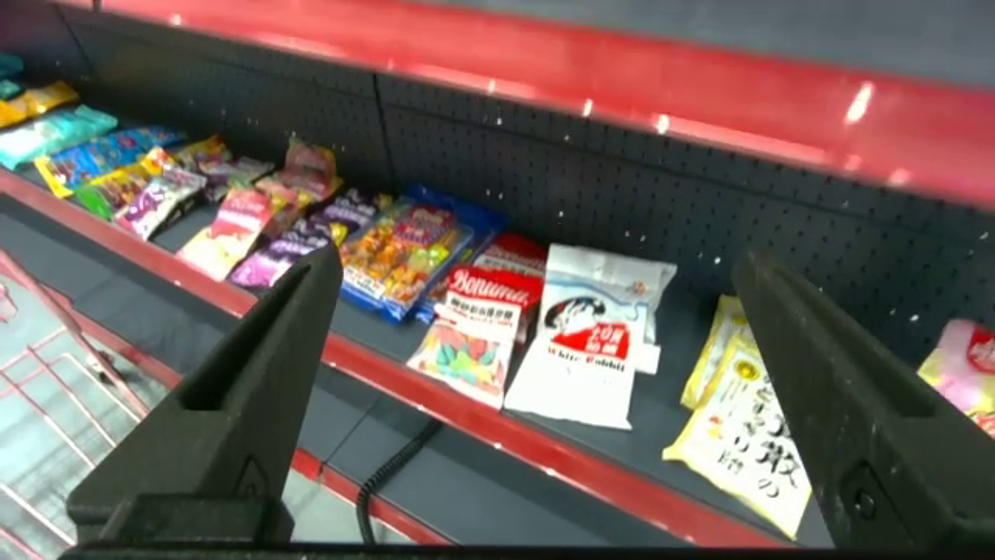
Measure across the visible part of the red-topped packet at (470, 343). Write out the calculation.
Real span ≈ 16.6 cm
Endpoints: (452, 387), (503, 270)
Span in pixels = √((503 − 452)² + (387 − 270)²) = 128 px
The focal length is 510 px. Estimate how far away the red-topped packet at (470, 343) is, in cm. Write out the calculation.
Depth = focal length × real span / span in pixels = 510 × 16.6 / 128 = 66.1 cm
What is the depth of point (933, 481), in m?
0.068
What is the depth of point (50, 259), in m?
1.354
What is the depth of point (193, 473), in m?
0.069
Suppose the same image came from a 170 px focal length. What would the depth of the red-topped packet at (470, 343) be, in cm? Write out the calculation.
Depth = focal length × real span / span in pixels = 170 × 16.6 / 128 = 22.0 cm
